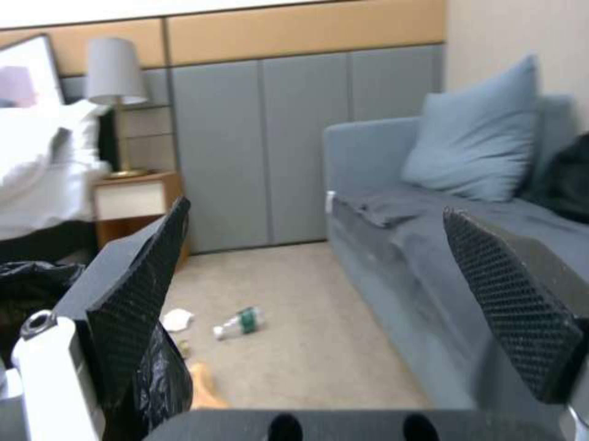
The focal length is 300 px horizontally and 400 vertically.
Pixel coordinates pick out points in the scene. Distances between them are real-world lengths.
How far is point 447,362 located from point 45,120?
5.705 ft

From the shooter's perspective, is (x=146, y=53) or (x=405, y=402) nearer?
(x=405, y=402)

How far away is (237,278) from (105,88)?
39.86 inches

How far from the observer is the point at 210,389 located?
0.80m

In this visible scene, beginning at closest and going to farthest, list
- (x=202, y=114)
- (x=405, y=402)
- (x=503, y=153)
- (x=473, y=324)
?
(x=473, y=324) < (x=405, y=402) < (x=503, y=153) < (x=202, y=114)

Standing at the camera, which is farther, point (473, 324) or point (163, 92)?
point (163, 92)

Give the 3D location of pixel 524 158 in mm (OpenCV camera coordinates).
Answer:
(774, -165, 992)

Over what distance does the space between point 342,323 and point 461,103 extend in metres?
0.83

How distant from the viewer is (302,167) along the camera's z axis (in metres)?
1.93

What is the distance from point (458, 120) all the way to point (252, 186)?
1.19 m

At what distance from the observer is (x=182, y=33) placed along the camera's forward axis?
69.63 inches

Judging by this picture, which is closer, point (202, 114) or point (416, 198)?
point (416, 198)

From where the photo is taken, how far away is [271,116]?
187.2 centimetres

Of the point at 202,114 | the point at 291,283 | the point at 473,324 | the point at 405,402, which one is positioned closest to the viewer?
the point at 473,324

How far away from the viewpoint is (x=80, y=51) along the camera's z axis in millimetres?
1725

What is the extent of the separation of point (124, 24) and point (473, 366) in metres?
2.09

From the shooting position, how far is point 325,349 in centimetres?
92.8

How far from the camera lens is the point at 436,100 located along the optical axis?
140.5cm

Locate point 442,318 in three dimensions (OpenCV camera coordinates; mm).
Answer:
(305, 149, 613)

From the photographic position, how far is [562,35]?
1.06m

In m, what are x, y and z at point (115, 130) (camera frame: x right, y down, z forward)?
(-1.068, -0.416, 1.762)

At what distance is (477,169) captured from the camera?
1057mm

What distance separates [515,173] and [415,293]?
1.936 feet
